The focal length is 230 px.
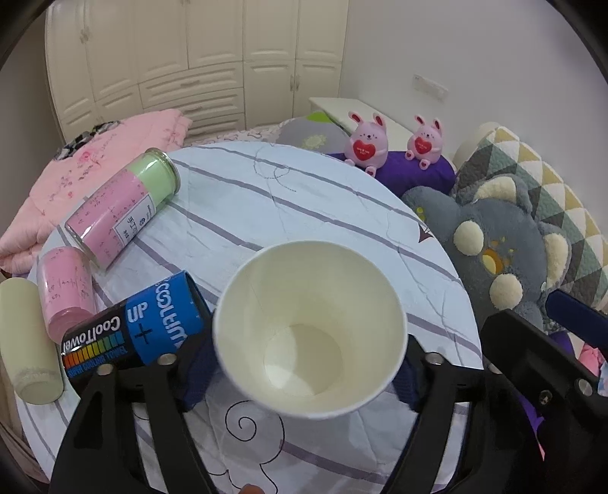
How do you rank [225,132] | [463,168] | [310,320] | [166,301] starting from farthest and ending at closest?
[225,132] > [463,168] > [310,320] > [166,301]

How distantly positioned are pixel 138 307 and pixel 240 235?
0.126 m

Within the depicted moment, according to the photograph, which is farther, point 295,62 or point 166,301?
point 295,62

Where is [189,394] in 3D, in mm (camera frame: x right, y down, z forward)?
(-37, 48, 62)

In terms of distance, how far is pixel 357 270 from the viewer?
0.101 metres

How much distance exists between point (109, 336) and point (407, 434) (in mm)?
195

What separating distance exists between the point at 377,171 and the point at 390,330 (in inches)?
21.81

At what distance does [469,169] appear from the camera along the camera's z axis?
0.590m

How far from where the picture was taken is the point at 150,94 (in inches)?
45.05

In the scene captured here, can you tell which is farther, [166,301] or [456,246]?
[456,246]

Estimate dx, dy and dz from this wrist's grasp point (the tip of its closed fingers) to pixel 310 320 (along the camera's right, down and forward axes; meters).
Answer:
(0.007, 0.007, 0.003)

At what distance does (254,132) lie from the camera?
1.274m

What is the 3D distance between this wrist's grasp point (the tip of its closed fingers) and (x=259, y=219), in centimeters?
12.5

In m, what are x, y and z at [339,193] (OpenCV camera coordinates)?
(0.047, -0.065, 0.261)

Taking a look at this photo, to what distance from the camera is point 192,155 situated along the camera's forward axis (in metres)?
0.308

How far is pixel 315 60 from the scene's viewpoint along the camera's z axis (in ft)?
4.444

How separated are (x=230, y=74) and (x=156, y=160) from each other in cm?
162.4

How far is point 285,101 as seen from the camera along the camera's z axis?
1.576 meters

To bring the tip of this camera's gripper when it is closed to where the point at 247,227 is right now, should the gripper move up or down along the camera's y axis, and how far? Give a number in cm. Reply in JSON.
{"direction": "up", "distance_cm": 5.7}

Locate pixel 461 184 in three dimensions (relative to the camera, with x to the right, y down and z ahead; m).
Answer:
(0.542, -0.222, 0.621)

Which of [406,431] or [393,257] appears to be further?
[393,257]

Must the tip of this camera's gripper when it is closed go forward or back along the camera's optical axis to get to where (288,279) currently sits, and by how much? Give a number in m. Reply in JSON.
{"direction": "back", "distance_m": 0.020}

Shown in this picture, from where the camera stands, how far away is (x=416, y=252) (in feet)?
0.702

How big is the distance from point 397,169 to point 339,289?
0.583 meters

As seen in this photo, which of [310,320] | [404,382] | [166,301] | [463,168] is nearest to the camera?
[404,382]

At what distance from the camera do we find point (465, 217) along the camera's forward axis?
52.2 cm

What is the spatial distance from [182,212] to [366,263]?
0.211 m
